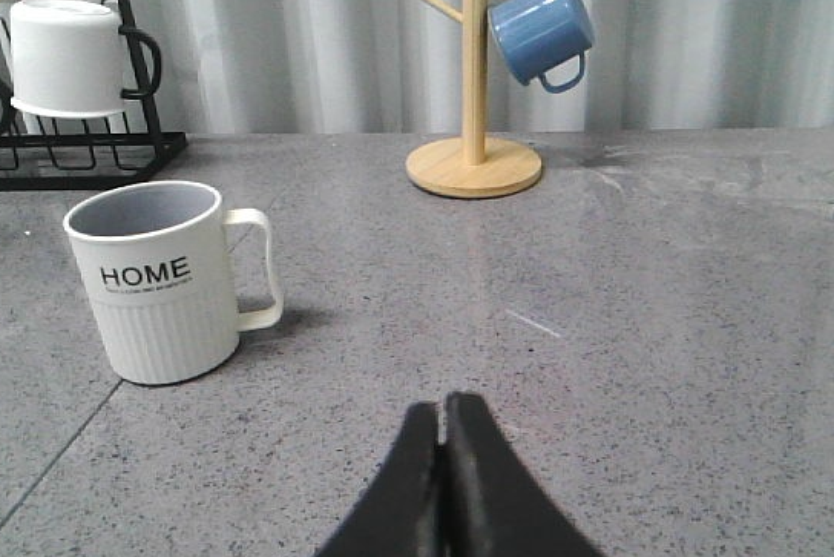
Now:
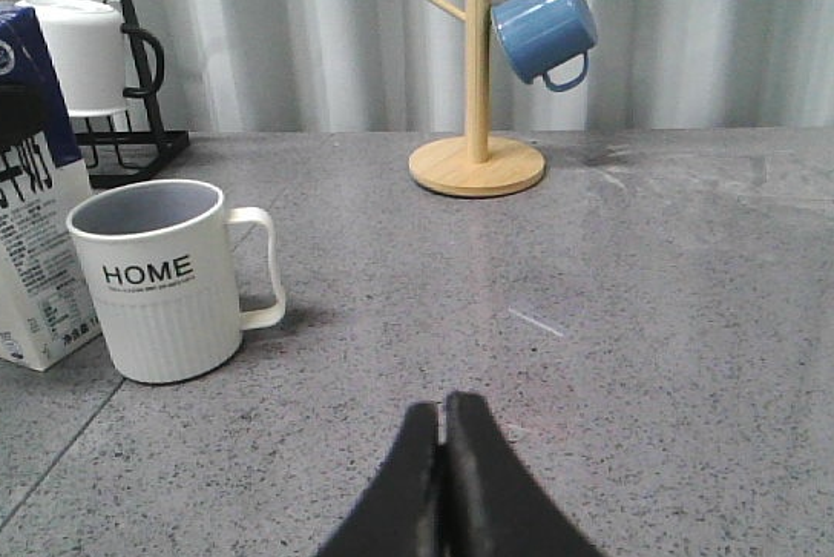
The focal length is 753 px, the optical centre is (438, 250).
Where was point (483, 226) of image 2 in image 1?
[480, 227]
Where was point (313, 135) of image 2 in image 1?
[310, 137]
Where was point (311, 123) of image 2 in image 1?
[307, 125]
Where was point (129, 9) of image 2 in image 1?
[127, 11]
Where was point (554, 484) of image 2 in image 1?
[550, 483]
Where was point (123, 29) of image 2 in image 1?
[120, 31]
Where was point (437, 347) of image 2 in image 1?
[434, 348]
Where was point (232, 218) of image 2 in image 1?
[229, 219]
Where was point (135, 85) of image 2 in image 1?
[133, 86]
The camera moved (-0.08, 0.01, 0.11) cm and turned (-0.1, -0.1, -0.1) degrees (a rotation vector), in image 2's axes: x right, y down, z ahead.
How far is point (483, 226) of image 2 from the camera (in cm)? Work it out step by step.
Match in image 1: (480, 227)
Lens distortion: small
Corrected for the turn = (480, 227) rotated by (0.1, 0.1, 0.1) degrees = (481, 226)
Disparity in x = 481 - 483 = -2 px, too small to triangulate
Depth by eye ≈ 60.3 cm
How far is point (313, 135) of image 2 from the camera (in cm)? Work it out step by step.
Match in image 1: (310, 137)
Lens distortion: small
Corrected for the turn = (310, 137) rotated by (0.1, 0.1, 0.1) degrees = (312, 135)
Disparity in x = 312 - 313 = -1 px, too small to triangulate
Depth by eye ≈ 83.0 cm
